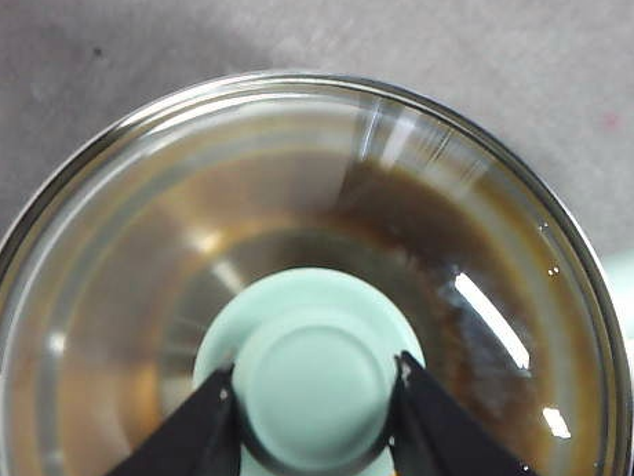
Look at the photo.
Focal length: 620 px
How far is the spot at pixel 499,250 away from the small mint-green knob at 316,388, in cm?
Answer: 7.2
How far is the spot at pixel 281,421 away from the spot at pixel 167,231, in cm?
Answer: 6.7
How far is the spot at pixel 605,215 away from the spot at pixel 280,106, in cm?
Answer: 23.0
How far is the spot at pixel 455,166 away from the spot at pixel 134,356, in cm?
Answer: 9.3
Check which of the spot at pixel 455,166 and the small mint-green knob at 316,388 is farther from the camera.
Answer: spot at pixel 455,166
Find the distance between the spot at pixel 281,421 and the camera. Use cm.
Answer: 10.6
